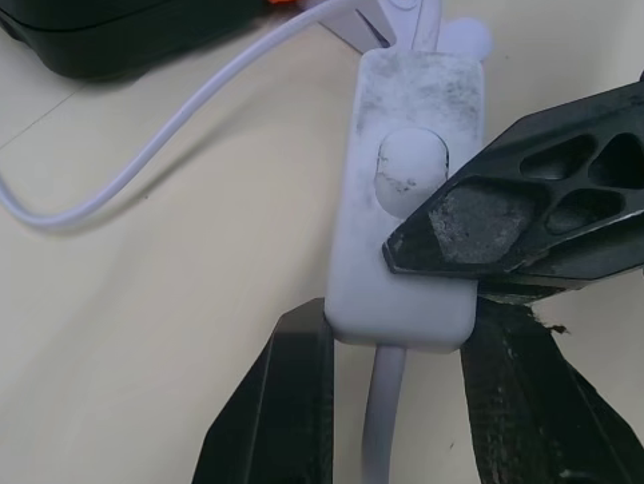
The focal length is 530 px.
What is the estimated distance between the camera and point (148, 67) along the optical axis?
276 mm

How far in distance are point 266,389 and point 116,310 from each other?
5.69 inches

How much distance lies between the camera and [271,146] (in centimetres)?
24.2

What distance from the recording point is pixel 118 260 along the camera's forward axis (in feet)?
0.69

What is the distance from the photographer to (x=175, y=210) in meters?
0.22

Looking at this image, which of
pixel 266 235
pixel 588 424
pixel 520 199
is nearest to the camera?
pixel 588 424

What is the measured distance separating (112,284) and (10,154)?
0.09 meters

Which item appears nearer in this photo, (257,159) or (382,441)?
(382,441)

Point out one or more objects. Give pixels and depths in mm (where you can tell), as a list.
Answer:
- small white switch [406,198]: 86 mm
- white cord [127,170]

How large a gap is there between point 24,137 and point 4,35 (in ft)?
0.27

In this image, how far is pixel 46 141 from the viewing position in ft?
0.81

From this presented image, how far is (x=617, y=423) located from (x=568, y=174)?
0.117 ft

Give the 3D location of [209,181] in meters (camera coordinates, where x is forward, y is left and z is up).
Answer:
(0.231, 0.048, 0.026)

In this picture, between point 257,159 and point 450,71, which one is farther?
point 257,159

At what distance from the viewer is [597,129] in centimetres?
7.3

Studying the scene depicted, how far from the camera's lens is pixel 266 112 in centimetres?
25.5

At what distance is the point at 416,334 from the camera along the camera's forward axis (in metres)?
0.08

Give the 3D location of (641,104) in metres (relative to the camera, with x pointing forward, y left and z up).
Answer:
(0.073, -0.046, 0.020)
